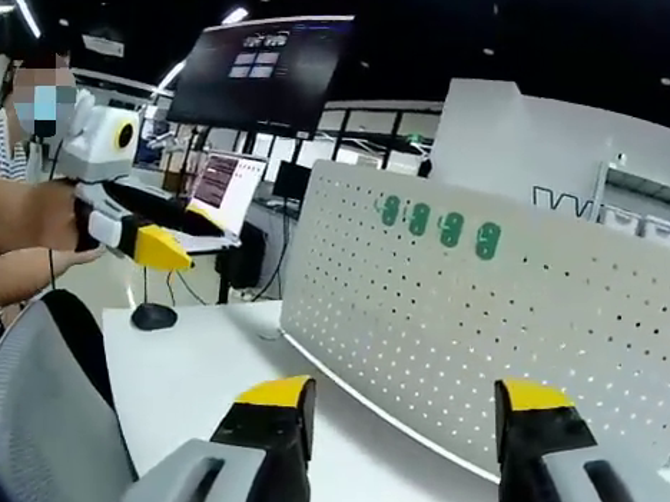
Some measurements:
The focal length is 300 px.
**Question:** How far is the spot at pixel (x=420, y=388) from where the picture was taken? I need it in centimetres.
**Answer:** 38.9cm

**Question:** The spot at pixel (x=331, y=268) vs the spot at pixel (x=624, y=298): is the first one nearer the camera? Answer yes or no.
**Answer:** no

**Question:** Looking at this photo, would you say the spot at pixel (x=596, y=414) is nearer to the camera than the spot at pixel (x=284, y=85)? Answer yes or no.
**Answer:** yes

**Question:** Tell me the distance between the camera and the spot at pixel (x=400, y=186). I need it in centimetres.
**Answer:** 42.4cm

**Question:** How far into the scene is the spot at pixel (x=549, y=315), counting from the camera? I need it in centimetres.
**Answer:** 26.8cm

